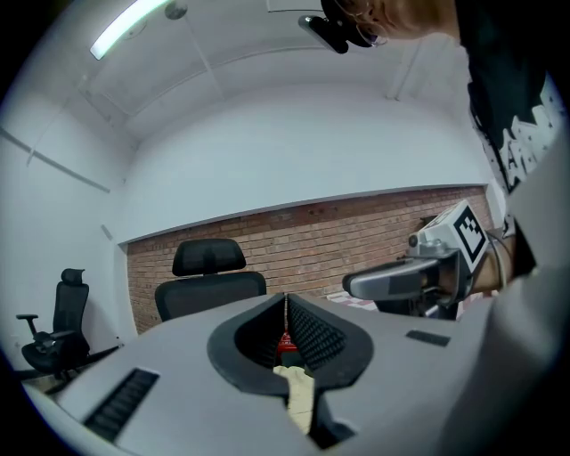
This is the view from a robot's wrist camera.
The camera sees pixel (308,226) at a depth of 100.1 centimetres.
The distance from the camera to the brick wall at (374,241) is 92.7 centimetres.
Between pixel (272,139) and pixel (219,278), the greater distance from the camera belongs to pixel (272,139).
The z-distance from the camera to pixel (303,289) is 90.6 centimetres.
